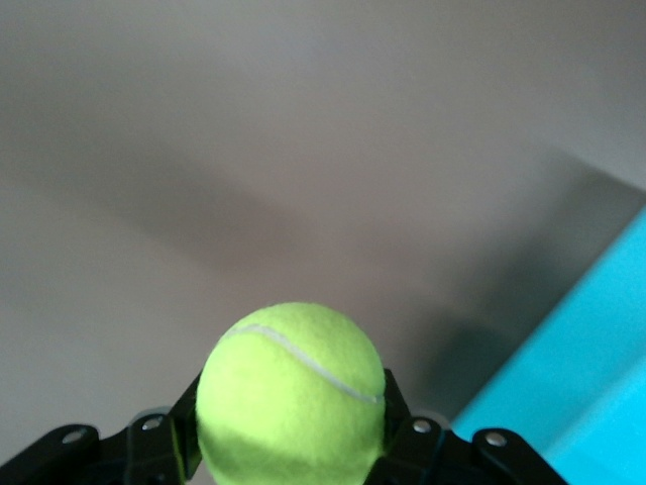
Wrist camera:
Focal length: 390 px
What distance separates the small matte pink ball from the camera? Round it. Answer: No small matte pink ball visible
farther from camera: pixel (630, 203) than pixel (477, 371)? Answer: No
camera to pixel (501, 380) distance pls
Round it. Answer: 31 cm
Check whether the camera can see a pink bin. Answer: No
